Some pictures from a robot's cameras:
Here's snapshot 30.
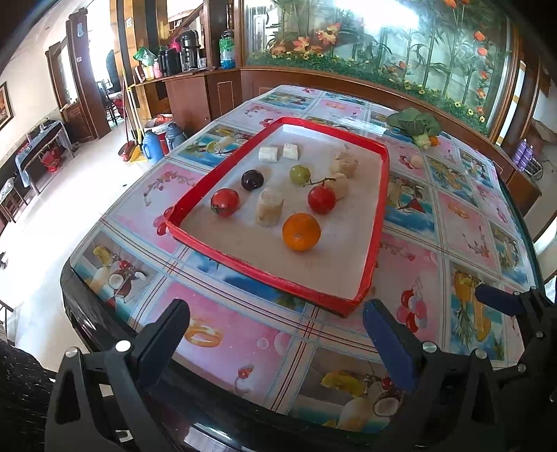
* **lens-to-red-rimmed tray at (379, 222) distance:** 20 centimeters
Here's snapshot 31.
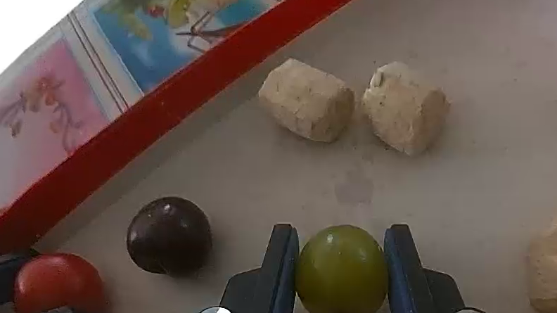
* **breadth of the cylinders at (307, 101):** 2 centimeters
